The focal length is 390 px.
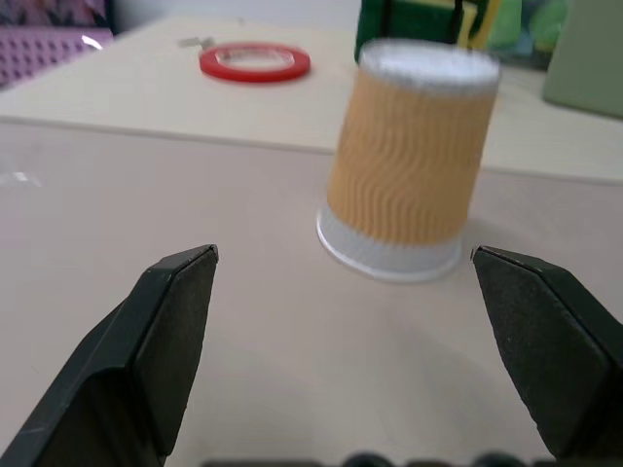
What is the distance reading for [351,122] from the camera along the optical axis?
16.4 cm

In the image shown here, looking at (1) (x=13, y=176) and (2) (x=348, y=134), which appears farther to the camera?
(1) (x=13, y=176)

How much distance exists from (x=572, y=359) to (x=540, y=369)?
1.0 cm

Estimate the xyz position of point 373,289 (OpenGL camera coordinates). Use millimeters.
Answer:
(27, -26, -178)

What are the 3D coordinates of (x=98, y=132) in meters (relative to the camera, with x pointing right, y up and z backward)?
(-0.159, 0.074, -0.282)

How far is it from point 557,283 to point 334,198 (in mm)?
122

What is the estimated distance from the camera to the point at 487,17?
0.335 metres

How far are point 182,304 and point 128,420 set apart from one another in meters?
0.022

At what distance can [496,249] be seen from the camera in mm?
96

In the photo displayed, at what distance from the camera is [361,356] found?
0.472ft

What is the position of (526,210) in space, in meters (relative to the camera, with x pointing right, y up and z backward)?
(0.129, 0.014, -0.234)

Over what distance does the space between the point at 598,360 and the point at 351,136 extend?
0.125 metres

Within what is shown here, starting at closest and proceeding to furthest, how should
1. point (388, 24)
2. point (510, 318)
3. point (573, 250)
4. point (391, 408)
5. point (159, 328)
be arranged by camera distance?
1. point (159, 328)
2. point (510, 318)
3. point (391, 408)
4. point (573, 250)
5. point (388, 24)

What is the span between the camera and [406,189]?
15.9 cm

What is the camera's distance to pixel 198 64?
0.415 m

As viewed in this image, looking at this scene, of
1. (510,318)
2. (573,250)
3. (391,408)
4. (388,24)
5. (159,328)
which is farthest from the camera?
(388,24)

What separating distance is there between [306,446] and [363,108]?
12.3cm

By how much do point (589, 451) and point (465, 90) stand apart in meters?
0.116

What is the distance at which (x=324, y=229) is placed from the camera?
199 mm

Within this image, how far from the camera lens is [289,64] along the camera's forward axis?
414mm

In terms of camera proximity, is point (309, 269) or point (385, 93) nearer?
point (385, 93)

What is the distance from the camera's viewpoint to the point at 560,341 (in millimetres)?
69
